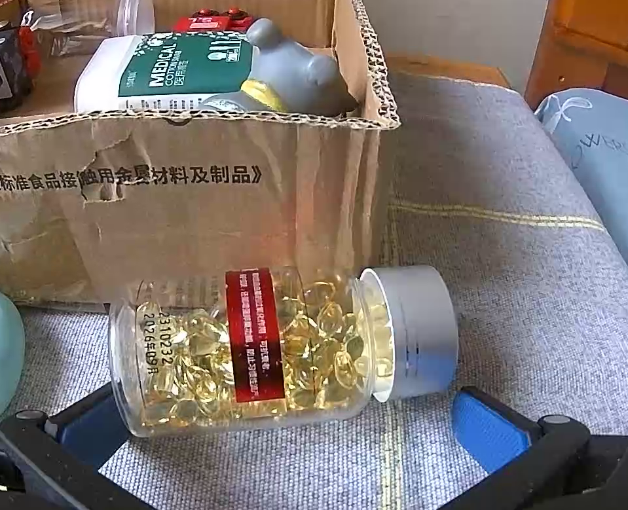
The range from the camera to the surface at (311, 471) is 13.3cm.
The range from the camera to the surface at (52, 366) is 15.0cm.
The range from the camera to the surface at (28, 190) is 12.6cm.
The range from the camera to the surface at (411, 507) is 12.6cm.
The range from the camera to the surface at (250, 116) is 11.7cm.
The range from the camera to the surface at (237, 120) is 11.6cm.
